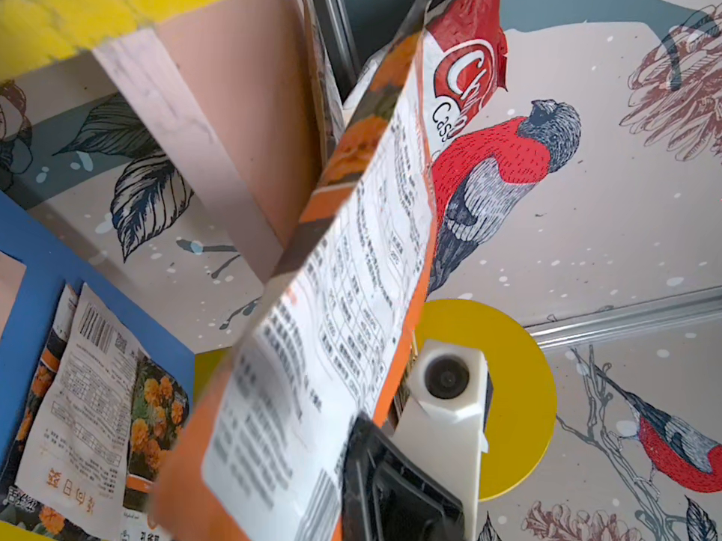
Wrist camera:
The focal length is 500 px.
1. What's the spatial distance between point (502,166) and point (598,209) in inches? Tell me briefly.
Point (502,166) and point (598,209) sit about 7.0 inches from each other.
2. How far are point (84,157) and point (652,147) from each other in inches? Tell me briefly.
Measured point to point, point (84,157) and point (652,147) are 26.8 inches apart.
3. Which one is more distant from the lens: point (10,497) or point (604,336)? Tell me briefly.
Between point (10,497) and point (604,336), the more distant from the lens is point (604,336).
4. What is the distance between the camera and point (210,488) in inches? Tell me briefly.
The camera sees point (210,488) at a depth of 3.4 inches.
